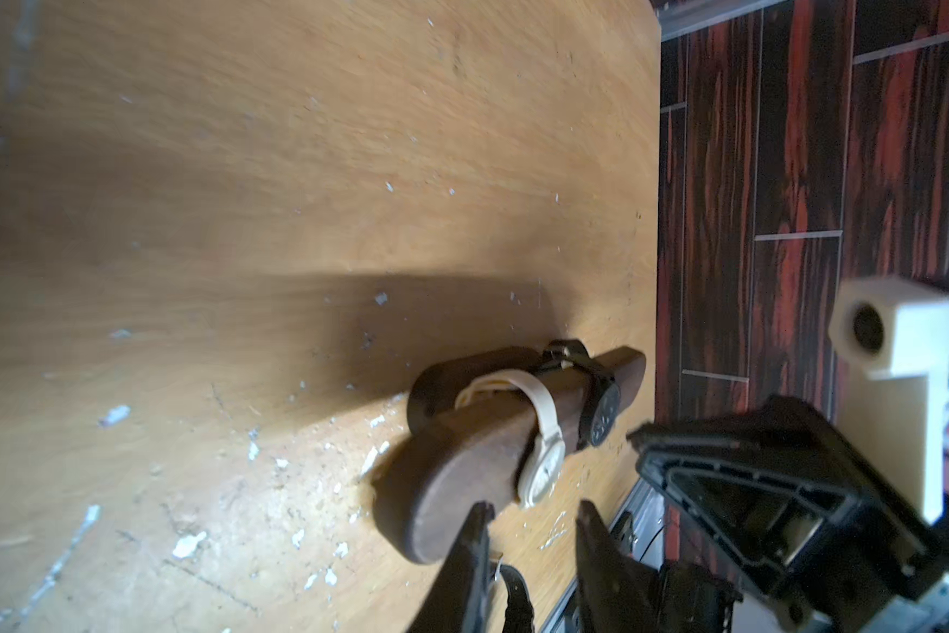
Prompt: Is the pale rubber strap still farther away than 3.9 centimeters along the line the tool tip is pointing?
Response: yes

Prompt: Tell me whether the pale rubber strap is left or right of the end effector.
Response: left

